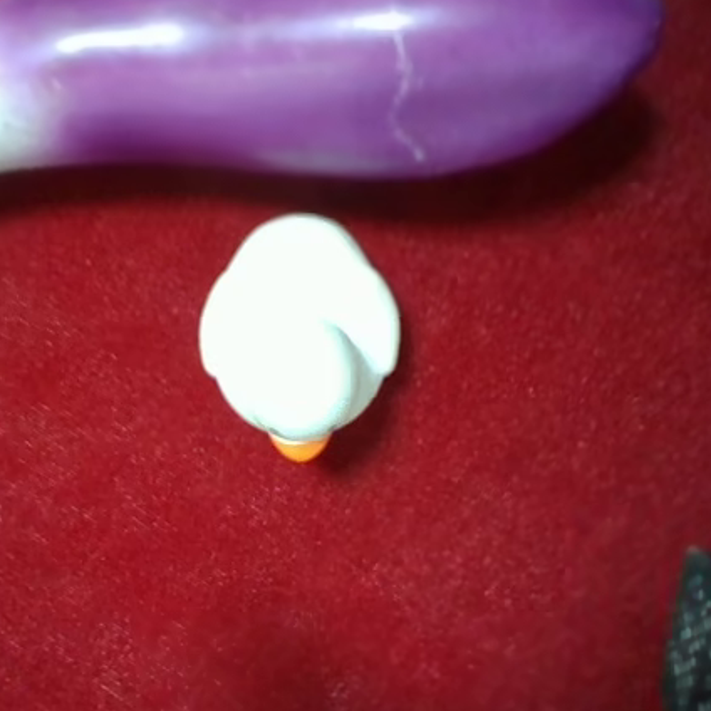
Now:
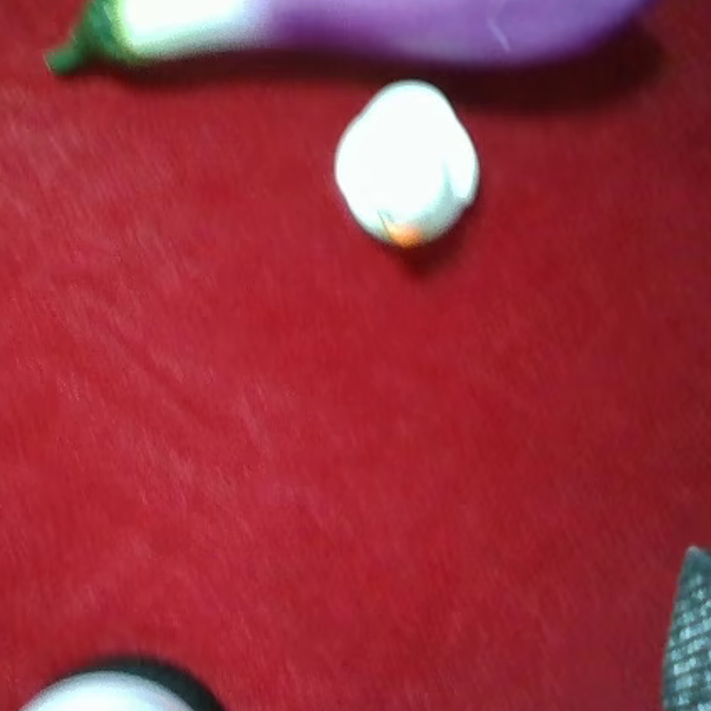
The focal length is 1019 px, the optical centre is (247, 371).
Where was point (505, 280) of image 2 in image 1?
[456, 462]
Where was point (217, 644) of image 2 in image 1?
out of view
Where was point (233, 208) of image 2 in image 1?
[62, 391]
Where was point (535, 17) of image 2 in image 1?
[464, 115]
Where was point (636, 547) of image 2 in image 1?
out of view
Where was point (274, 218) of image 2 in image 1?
[121, 400]
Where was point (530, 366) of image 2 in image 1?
[503, 581]
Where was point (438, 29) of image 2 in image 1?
[318, 140]
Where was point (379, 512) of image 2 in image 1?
out of view
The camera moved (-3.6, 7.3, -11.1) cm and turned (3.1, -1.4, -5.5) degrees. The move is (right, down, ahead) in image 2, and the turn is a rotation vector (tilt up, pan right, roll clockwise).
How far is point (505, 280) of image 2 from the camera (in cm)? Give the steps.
In image 1: (456, 462)
Lens distortion: small
Without the rotation = (456, 462) rotated by (-3.1, 1.4, 5.5) degrees = (471, 540)
Disparity in y = 540 - 280 = 260 px
Pixels from centre = 540 - 371 = 169 px
Depth = (focal length * move down - pixels from centre * move ahead) / disparity = (1019 * 7.3 - 169 * (-11.1)) / 260 = (7438.7 - (-1875.9)) / 260 = 9314.6 / 260 = 35.8 cm
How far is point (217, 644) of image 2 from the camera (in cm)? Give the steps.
In image 1: out of view, so can't triangulate
Depth ≈ 36.5 cm
